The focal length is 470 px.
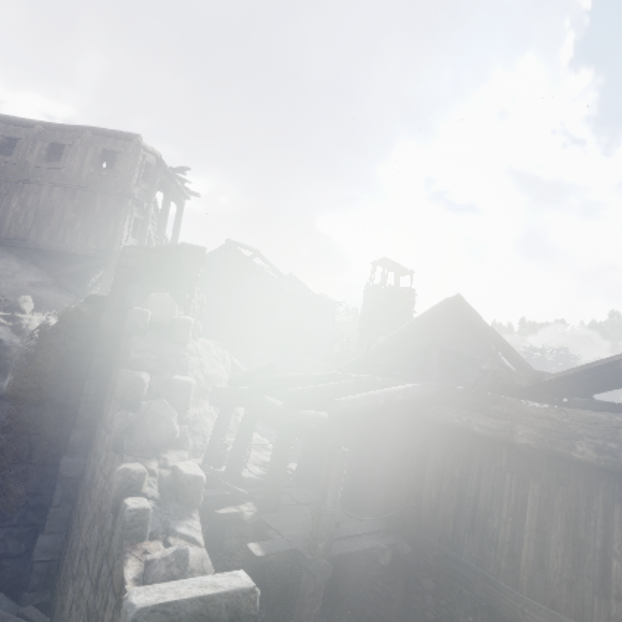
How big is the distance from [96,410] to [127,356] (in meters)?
1.73

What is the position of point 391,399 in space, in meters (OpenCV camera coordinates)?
(1.67, 1.74, 9.55)

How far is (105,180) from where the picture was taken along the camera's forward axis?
73.4 ft

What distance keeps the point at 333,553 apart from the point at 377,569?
2251 mm

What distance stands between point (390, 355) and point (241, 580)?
12.1 metres

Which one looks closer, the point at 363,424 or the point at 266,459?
the point at 363,424

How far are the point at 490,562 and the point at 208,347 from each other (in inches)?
552

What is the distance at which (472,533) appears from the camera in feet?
28.1

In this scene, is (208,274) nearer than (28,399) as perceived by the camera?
No

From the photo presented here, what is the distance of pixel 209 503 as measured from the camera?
15.0m

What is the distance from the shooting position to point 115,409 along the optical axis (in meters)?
6.60

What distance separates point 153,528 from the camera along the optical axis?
4782 millimetres

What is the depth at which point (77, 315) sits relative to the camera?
324 inches

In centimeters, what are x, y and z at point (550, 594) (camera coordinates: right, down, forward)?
(362, 421, 711)

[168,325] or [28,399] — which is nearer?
[168,325]

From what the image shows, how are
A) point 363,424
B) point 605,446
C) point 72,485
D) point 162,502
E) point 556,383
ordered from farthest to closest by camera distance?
1. point 363,424
2. point 556,383
3. point 72,485
4. point 605,446
5. point 162,502

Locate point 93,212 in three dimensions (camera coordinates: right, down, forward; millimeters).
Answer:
(-9540, -4520, 22145)

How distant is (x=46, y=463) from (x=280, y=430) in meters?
4.55

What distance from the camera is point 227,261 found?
38580mm

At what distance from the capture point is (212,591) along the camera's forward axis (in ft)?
11.7

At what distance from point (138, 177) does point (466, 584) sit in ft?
69.9

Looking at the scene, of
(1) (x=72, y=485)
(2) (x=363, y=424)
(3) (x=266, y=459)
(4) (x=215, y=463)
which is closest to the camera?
(1) (x=72, y=485)

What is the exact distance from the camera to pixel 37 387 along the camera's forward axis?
26.0ft
